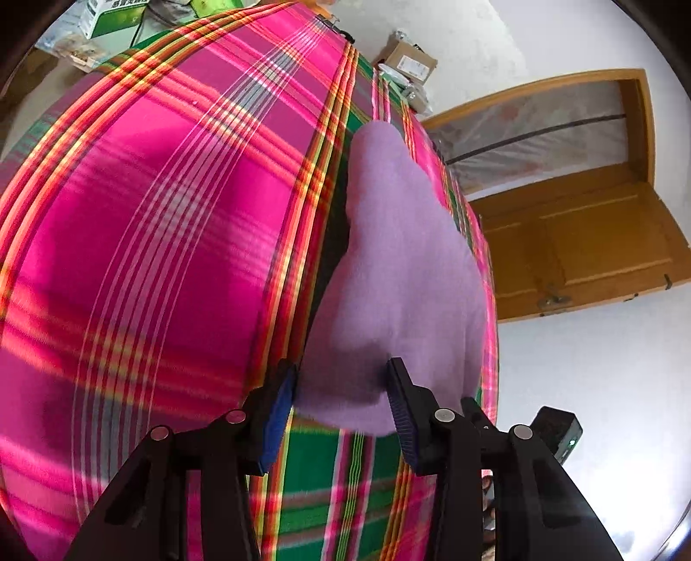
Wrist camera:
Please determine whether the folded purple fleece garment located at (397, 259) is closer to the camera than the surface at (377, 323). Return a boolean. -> False
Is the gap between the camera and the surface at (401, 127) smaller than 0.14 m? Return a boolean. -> False
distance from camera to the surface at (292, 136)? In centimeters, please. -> 14.8 cm.
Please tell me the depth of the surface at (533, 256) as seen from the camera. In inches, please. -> 47.8 in.
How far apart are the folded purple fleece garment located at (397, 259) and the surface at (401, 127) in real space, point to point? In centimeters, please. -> 27.1 cm.
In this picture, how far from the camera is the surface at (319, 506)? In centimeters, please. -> 11.3 cm.
